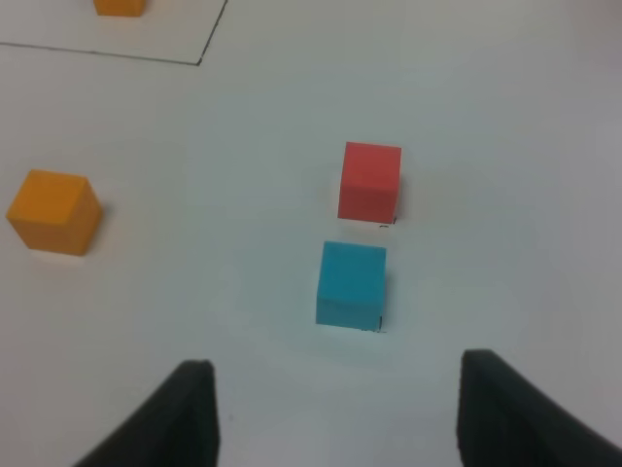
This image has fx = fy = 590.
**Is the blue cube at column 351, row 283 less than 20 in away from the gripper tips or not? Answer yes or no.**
yes

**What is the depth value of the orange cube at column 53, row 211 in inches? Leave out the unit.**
15.4

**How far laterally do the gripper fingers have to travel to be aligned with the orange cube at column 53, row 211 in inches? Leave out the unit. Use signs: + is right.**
-6.5

